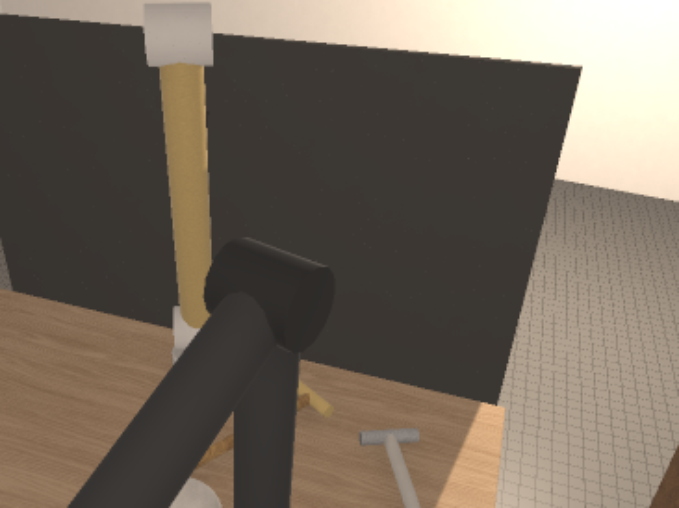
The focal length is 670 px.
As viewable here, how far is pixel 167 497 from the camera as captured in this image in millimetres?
469

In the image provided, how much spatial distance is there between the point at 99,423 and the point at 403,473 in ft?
1.933

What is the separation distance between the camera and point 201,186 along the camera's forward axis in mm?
1163

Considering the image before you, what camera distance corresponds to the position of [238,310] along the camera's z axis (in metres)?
0.541

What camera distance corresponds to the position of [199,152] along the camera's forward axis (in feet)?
3.681

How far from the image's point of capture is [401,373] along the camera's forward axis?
1.859 meters

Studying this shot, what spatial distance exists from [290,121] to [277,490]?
3.537ft

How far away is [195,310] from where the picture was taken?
1.330m

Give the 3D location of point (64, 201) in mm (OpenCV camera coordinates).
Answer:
(-799, -155, 1887)

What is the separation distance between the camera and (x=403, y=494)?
116.4 cm

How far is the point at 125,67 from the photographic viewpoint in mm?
1636

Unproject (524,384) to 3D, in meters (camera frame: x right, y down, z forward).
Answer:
(0.680, 0.489, 2.590)

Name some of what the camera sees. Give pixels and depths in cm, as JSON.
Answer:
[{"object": "hammer", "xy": [405, 484], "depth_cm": 117.6}]
